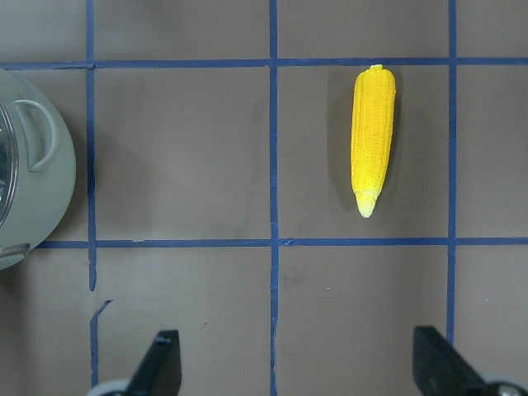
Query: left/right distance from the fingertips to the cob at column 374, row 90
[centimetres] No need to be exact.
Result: right by 12 cm
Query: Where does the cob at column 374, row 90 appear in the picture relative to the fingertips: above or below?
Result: above
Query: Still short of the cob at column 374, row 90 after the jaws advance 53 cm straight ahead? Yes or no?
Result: no
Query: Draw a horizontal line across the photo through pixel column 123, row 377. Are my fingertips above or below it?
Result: above
